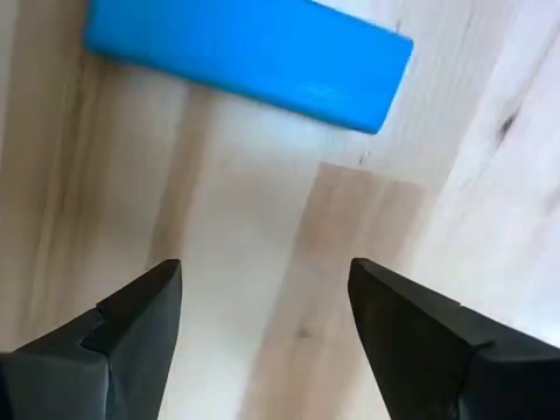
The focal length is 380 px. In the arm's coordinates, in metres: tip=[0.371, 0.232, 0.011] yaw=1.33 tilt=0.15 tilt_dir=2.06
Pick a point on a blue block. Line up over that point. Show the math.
Blue block: pixel (247, 53)
Spot straight below the gripper: (259, 264)
Error right in the picture ≈ -0.006 m
Error up in the picture ≈ 0.059 m
Picture right, in the arm's axes = (cos(yaw), sin(yaw)) = (cos(1.33), sin(1.33)) = (0.238, 0.971)
Picture up, in the arm's axes = (-sin(yaw), cos(yaw)) = (-0.971, 0.238)
Move = error right × picture right + error up × picture up = -0.006 × (0.238, 0.971) + 0.059 × (-0.971, 0.238) = (-0.059, 0.008) m
New position = tip + move = (0.371, 0.232) + (-0.059, 0.008) = (0.312, 0.240) m
Length of the move = √((-0.059)² + 0.008²) = 0.060 m
Lined up before moving (within 0.02 m)? 0.060 ≥ 0.02, so no
